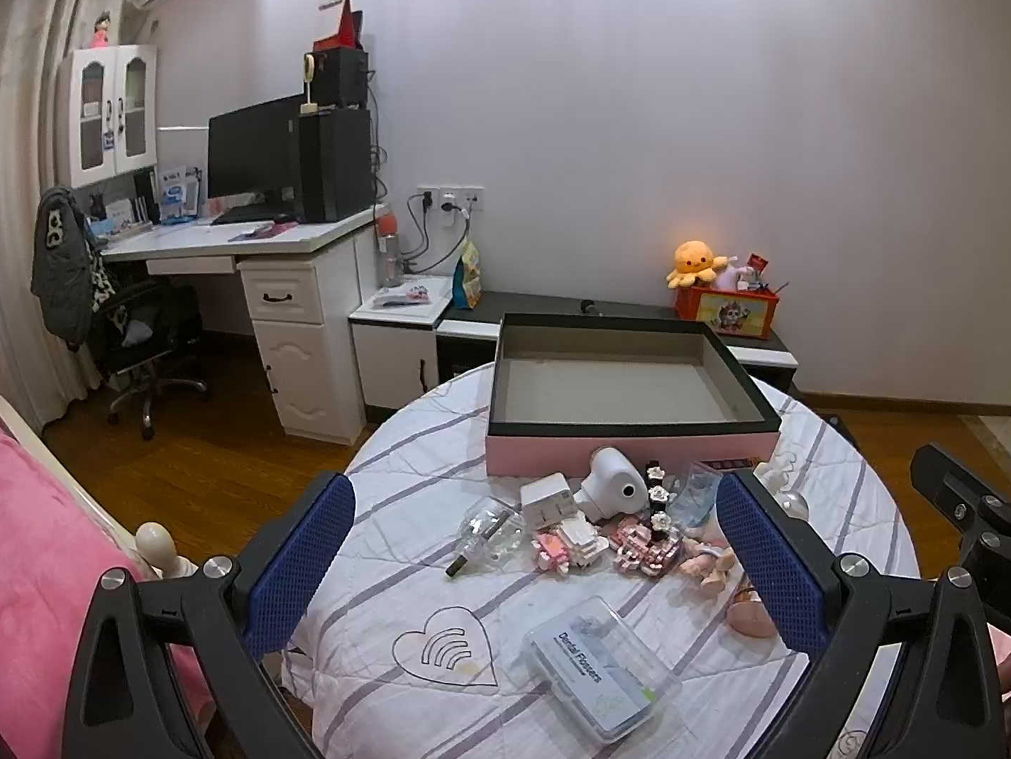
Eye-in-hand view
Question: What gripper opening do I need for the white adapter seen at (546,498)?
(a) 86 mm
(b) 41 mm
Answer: (b) 41 mm

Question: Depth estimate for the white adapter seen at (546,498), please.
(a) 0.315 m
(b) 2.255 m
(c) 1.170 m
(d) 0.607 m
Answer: (a) 0.315 m

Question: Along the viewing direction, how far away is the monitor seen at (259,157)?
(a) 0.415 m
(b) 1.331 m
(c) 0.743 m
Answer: (b) 1.331 m

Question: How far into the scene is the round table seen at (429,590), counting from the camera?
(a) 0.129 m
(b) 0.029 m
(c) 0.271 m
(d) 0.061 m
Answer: (c) 0.271 m

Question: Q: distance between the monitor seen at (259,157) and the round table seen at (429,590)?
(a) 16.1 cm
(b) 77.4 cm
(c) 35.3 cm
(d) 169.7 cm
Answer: (d) 169.7 cm

